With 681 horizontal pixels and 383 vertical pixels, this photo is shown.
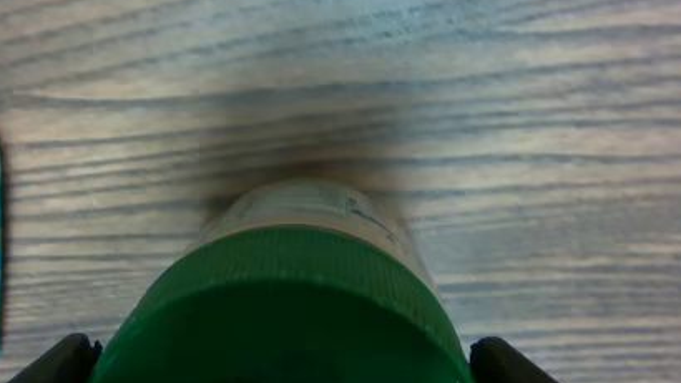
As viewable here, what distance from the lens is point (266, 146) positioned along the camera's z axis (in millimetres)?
157

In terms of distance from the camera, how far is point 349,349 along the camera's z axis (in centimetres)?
7.2

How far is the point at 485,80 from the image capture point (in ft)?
0.510

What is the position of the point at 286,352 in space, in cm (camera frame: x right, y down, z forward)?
(-0.7, 2.1, 7.1)

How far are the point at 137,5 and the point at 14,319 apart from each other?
106 mm

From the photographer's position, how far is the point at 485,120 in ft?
0.516

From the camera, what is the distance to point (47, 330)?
0.543ft

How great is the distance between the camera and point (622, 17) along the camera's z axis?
0.502 feet

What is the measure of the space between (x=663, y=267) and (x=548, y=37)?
3.01 inches

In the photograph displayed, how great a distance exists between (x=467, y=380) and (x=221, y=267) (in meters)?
0.037

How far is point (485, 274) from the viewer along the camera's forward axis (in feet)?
0.543

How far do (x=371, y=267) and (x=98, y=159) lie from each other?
0.356ft

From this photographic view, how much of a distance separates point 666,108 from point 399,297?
12.2cm

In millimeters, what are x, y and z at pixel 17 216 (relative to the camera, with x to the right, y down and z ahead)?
(-100, 8, 159)

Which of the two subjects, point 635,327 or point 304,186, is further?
point 635,327

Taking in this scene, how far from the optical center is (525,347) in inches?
6.69

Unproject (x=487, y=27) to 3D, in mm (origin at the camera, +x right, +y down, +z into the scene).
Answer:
(41, -46, 153)

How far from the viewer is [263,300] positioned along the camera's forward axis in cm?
7.1

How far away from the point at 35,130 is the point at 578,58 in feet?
0.524
